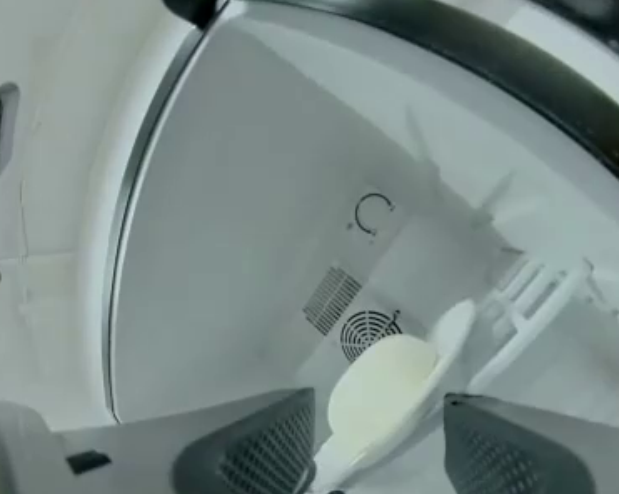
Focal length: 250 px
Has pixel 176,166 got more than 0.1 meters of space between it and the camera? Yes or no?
yes

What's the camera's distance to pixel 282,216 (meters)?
0.235 meters

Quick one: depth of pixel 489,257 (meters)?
0.202 meters

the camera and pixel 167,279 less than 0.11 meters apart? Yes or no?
no

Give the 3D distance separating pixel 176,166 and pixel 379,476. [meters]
0.417 meters

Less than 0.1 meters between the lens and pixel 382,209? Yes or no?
no

